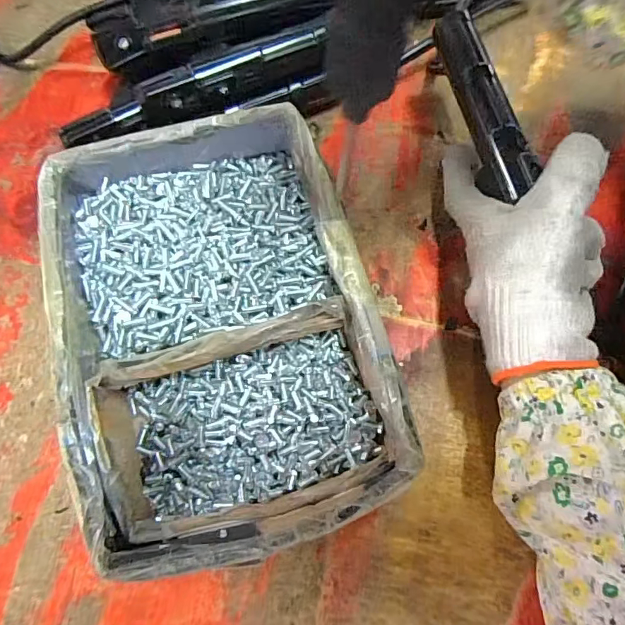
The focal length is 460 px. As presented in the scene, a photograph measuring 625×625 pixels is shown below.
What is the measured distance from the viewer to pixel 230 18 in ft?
1.127

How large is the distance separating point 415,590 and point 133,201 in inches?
11.72

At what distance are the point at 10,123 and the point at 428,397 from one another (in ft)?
1.286

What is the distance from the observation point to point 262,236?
0.318 meters

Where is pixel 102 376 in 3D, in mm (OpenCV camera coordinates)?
(-113, 35, 251)

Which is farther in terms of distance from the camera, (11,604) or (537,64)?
(537,64)

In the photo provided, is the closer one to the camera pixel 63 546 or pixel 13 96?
pixel 63 546

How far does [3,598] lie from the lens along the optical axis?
0.256m

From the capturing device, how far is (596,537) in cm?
21.1

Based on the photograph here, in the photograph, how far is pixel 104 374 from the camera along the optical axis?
9.93 inches

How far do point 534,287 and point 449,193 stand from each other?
10.8cm

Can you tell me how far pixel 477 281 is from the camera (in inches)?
10.84

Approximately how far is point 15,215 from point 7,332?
9.6 centimetres

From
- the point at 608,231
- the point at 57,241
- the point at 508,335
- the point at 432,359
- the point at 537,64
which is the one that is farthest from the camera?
the point at 537,64

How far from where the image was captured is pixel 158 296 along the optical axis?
294 mm

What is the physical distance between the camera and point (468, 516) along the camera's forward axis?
27.3 cm

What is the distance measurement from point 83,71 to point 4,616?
0.409 meters

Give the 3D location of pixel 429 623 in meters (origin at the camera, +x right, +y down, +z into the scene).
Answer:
(0.066, 0.174, 0.253)

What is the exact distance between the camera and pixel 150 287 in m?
0.295

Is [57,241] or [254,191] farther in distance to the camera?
[254,191]

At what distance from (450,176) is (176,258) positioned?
0.645ft

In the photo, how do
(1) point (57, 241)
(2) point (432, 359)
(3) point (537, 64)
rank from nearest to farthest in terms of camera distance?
(1) point (57, 241), (2) point (432, 359), (3) point (537, 64)

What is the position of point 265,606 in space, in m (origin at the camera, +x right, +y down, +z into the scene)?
(-0.026, 0.166, 0.255)
